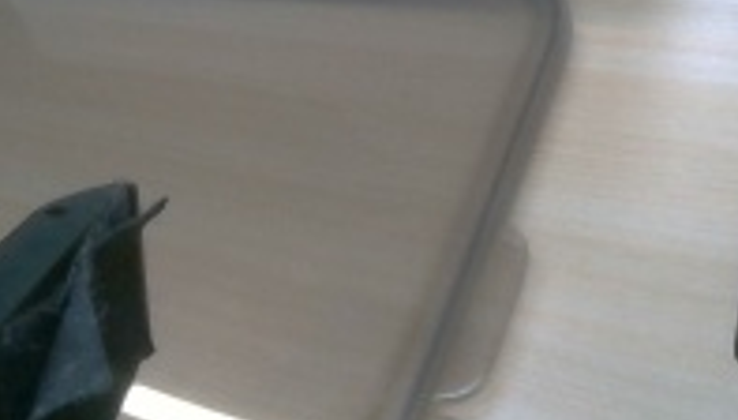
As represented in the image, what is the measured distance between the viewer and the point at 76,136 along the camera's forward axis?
0.253m

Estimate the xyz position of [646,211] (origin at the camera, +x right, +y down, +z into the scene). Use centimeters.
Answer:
(6.4, 0.0, 18.8)

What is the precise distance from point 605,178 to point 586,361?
50 mm

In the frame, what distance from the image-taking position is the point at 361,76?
0.241 m

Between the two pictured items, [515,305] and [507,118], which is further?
[507,118]

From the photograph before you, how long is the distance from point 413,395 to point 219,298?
2.21 inches

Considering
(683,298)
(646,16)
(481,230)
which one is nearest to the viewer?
(683,298)

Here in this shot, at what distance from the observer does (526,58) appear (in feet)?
0.752

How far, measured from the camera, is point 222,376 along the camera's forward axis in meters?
0.186

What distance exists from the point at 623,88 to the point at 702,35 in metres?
0.028

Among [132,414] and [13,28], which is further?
[13,28]

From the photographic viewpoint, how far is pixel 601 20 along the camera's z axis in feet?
0.764

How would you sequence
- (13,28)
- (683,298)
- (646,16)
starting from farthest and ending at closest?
(13,28)
(646,16)
(683,298)

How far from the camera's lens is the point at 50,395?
7.3cm

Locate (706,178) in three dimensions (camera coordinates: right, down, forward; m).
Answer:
(0.079, -0.008, 0.190)

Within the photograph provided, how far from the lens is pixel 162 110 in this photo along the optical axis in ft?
0.824

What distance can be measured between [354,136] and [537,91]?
52 millimetres

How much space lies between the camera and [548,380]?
0.550 feet

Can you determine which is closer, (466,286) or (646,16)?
(466,286)

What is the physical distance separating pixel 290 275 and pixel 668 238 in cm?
8.8

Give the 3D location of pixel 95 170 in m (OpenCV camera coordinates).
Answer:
(-0.081, -0.012, 0.240)

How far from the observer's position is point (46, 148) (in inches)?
9.93

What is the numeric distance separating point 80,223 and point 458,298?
4.45 inches
